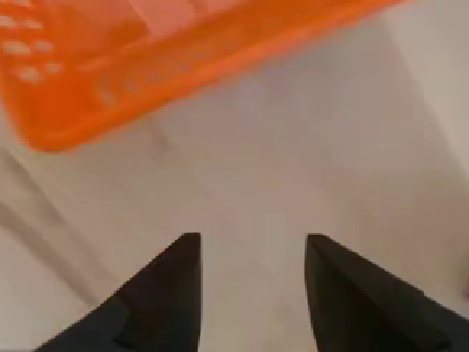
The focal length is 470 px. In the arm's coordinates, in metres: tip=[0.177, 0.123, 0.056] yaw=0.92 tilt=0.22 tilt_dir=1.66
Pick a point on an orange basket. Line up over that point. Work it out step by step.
Orange basket: at (117, 5)
Spot straight below the gripper: (212, 182)
Error right in the image ≈ -0.033 m
Error up in the image ≈ 0.064 m
Image right, in the arm's axes = (cos(yaw), sin(yaw)) = (cos(0.92), sin(0.92)) = (0.606, 0.796)
Image up, in the arm's axes = (-sin(yaw), cos(yaw)) = (-0.796, 0.606)
Move = error right × image right + error up × image up = -0.033 × (0.606, 0.796) + 0.064 × (-0.796, 0.606) = (-0.071, 0.013) m
Goal = tip + move = (0.177, 0.123) + (-0.071, 0.013) = (0.106, 0.136) m
Length of the move = √((-0.071)² + 0.013²) = 0.072 m
Lined up before moving (within 0.02 m)? 0.072 ≥ 0.02, so no
